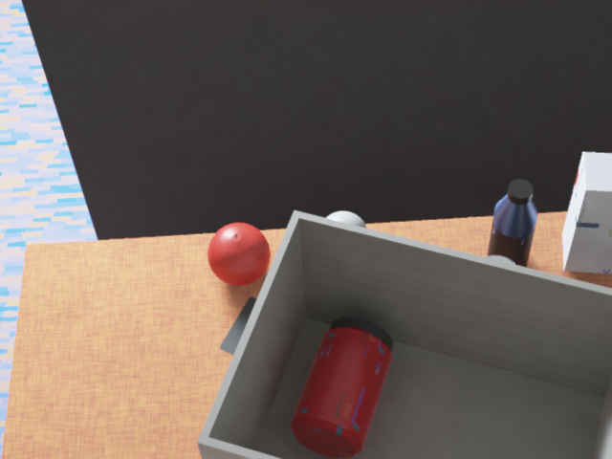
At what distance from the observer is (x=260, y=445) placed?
4.474 feet

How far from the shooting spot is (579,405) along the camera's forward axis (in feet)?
4.524

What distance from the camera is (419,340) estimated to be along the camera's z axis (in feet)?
4.656

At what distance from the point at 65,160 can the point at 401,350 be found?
1465 mm

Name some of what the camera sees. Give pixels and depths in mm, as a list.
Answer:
- jar (343, 388): 1306 mm

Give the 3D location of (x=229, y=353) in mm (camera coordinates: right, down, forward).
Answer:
(-96, 157, 1442)

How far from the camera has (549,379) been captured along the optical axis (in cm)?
139.2

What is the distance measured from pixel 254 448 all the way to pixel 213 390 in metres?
0.098

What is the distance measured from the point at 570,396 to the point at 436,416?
0.166 m

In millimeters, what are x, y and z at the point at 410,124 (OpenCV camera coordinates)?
(176, -176, 1922)

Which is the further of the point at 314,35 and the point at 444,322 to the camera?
the point at 314,35

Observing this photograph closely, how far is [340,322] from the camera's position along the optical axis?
4.494 feet

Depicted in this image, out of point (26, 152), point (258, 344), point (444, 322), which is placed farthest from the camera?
point (26, 152)

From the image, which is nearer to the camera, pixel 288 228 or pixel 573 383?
pixel 288 228

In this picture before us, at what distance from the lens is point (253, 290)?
1.496 metres

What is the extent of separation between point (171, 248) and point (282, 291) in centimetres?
29.1

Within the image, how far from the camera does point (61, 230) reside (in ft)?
8.421

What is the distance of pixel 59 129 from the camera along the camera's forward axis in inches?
108.04
